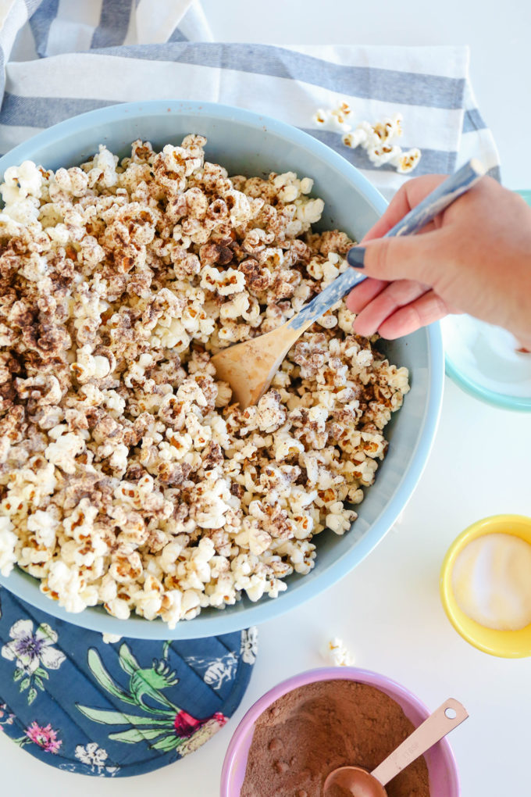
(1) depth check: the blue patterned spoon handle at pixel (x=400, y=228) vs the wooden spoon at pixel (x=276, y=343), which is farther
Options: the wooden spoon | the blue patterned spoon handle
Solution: the wooden spoon
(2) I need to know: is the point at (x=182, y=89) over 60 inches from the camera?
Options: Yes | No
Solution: No
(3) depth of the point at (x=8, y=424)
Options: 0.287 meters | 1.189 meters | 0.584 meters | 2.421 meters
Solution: 0.584 meters
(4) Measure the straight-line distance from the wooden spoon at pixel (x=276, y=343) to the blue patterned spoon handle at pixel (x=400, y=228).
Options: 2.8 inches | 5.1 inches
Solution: 5.1 inches
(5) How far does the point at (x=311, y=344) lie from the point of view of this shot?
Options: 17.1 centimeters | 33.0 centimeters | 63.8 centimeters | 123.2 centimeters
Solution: 63.8 centimeters
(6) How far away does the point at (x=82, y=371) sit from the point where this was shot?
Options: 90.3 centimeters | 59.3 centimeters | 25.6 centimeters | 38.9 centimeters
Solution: 59.3 centimeters
